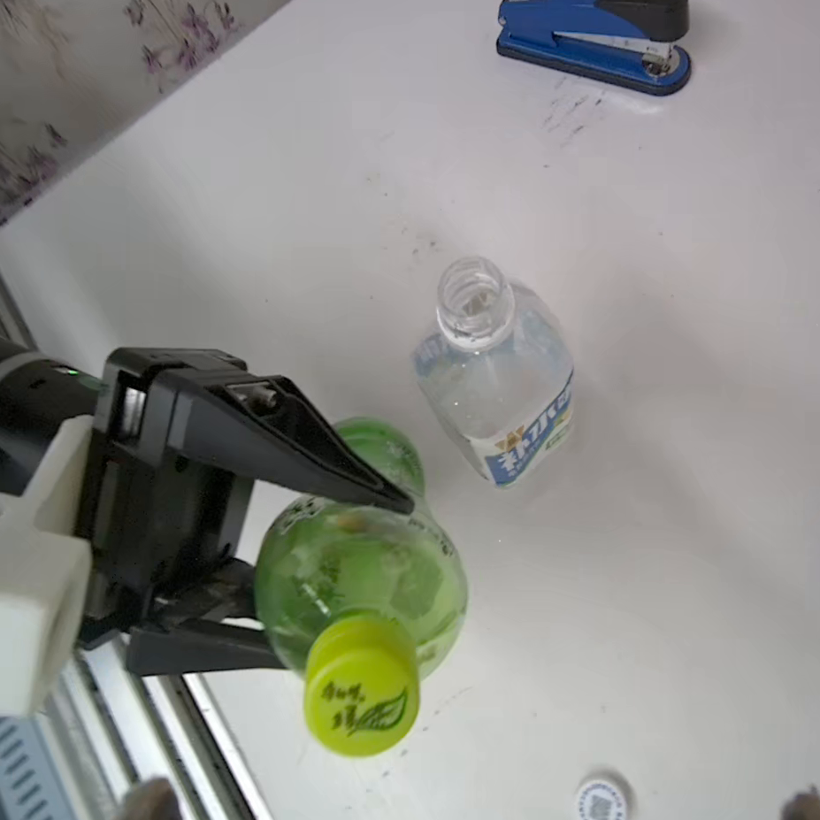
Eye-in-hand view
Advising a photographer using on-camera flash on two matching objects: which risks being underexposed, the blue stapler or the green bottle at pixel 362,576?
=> the blue stapler
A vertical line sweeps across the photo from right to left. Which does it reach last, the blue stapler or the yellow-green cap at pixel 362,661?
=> the yellow-green cap
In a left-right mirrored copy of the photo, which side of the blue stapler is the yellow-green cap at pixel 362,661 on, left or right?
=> right
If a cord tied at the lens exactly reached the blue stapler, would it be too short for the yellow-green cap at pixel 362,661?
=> no
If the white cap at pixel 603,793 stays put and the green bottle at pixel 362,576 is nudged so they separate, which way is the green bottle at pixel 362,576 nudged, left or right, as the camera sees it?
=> left
